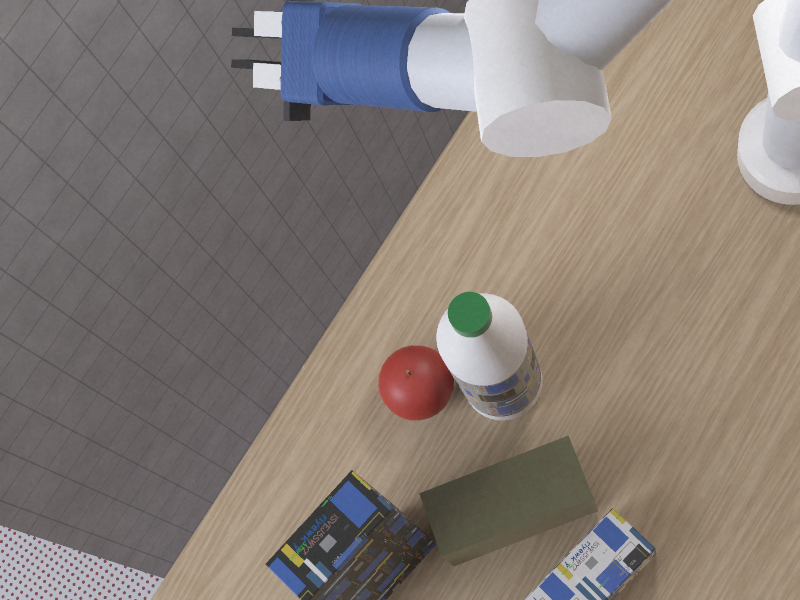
Relative to the camera, pixel [218, 386] sits at a depth of 1918 millimeters.
The camera depth at the bottle seen at [490, 355] is 1039 millimeters.
The range from the camera to the box seen at [351, 547] is 990 millimeters.
Comparing pixel [158, 282] with pixel [497, 299], the nearer to the camera is pixel [497, 299].
In camera coordinates, pixel [563, 560] has a depth of 1110 millimeters.
distance from the box seen at [351, 547] to pixel [218, 386] is roughly 952 millimeters
